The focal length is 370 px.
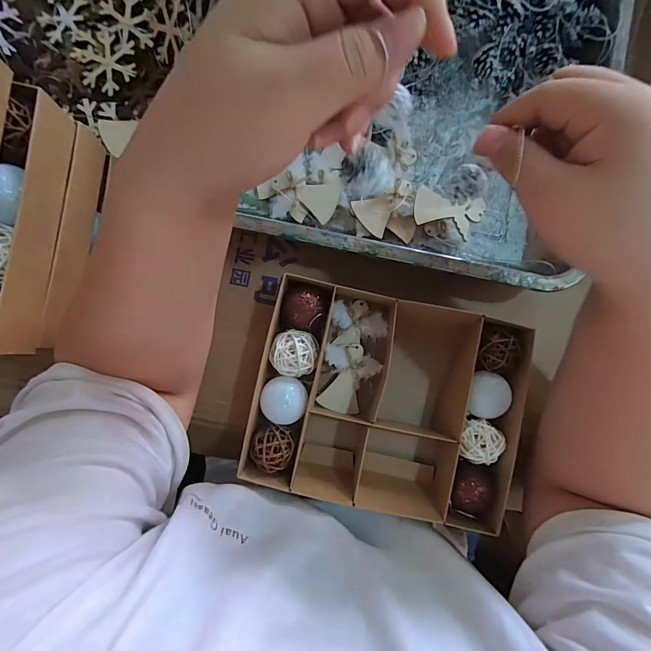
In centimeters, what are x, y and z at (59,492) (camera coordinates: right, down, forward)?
(-12.0, 7.5, 16.6)

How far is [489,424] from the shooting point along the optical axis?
0.292 m

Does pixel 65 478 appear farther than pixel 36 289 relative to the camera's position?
No

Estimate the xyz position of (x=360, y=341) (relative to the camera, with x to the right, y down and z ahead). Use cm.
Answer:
(3.1, 1.4, 32.2)

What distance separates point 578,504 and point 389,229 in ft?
0.816

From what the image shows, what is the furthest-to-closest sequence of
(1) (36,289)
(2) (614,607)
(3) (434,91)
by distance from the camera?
(3) (434,91) → (1) (36,289) → (2) (614,607)

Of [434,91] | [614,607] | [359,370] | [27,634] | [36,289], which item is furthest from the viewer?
[434,91]

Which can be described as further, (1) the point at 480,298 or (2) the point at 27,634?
(1) the point at 480,298

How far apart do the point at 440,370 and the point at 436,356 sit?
1.3 cm

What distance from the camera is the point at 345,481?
0.311 m

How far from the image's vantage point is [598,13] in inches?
12.22

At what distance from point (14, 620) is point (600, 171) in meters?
0.282

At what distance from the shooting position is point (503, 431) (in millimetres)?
295

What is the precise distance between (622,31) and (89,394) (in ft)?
1.576

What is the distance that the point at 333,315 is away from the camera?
0.319 m

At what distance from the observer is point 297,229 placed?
11.28 inches

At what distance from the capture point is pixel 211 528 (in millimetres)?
220

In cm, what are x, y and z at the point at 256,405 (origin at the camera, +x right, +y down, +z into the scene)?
(-5.5, 6.3, 29.0)

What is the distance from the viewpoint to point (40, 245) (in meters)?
0.237

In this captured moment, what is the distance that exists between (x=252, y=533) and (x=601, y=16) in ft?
1.605

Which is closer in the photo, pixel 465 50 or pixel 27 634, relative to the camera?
pixel 27 634

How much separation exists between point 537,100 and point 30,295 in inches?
12.15

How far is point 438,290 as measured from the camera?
12.88 inches
